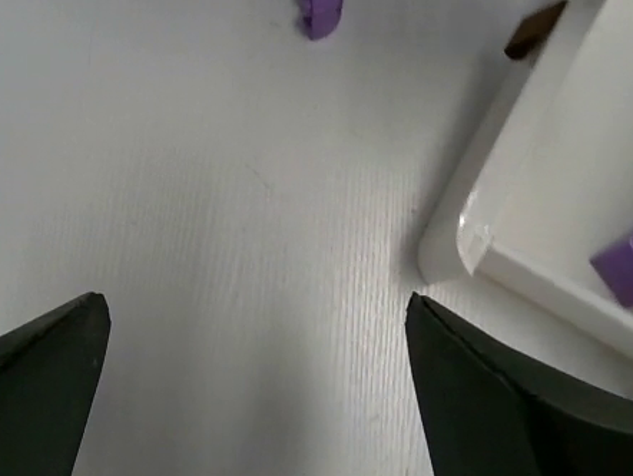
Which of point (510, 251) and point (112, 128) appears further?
point (112, 128)

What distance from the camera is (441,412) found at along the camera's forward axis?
121 mm

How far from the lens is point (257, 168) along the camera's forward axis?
322 mm

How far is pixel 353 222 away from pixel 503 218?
8.5 centimetres

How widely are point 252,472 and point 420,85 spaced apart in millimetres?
238

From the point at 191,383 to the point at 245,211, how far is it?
10.0 cm

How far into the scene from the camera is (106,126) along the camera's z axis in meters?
0.322

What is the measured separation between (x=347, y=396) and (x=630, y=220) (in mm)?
188

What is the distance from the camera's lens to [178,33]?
333 millimetres

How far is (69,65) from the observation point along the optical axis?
327 millimetres

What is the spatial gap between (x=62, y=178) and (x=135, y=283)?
0.076 metres

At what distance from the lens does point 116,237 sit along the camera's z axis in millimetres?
312

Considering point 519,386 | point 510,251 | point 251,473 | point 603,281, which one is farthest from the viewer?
point 603,281

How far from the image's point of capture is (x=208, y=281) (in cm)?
31.1

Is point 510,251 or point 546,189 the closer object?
point 510,251

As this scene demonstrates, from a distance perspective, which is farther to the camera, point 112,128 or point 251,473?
point 112,128

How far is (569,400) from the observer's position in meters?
0.084

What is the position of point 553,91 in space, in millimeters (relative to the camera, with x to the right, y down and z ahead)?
(105, -65, 255)

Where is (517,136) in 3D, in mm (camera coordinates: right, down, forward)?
(88, -44, 251)

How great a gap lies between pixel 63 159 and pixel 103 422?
0.151 meters

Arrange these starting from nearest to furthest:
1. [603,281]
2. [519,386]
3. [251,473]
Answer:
[519,386] < [251,473] < [603,281]

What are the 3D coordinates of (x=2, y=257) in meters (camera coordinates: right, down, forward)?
(-0.180, 0.011, 0.308)

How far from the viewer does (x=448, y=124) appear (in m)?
0.331
